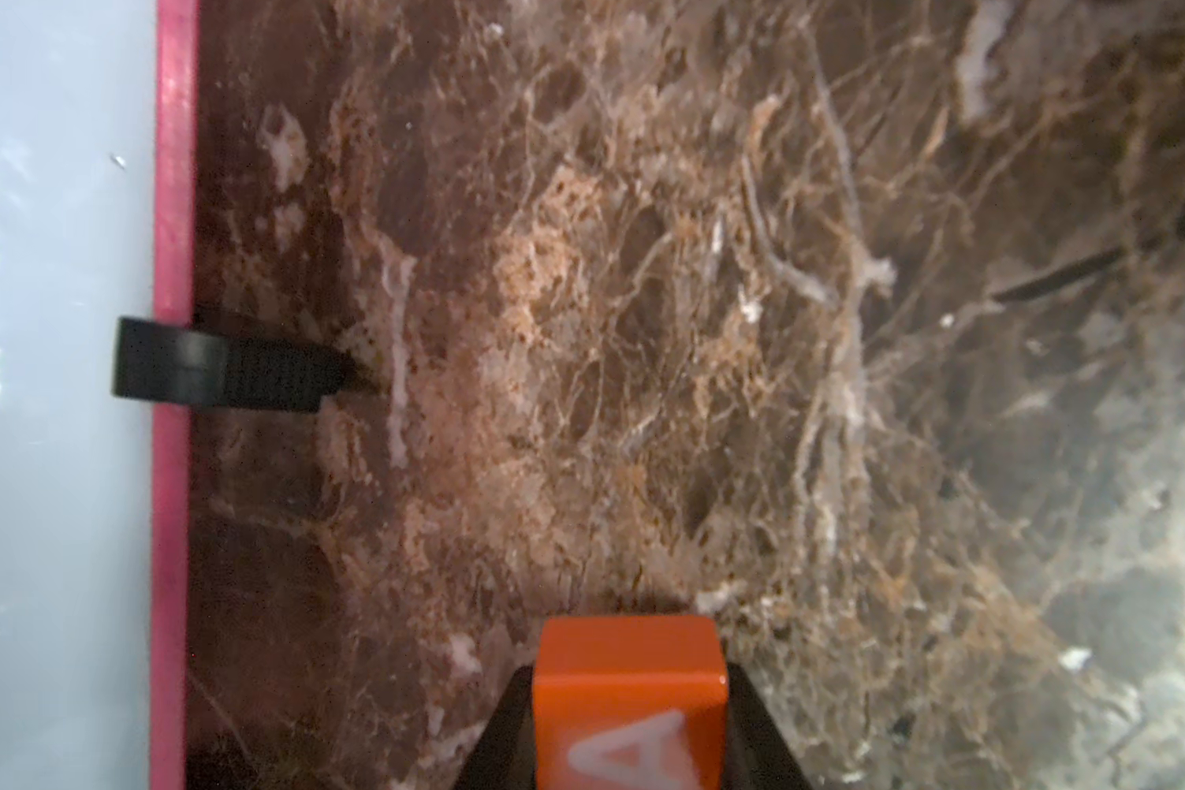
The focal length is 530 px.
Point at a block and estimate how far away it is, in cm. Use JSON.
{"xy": [630, 675], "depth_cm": 8.1}
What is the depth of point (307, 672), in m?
0.13
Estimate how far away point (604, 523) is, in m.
0.10
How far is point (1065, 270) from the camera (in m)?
0.08
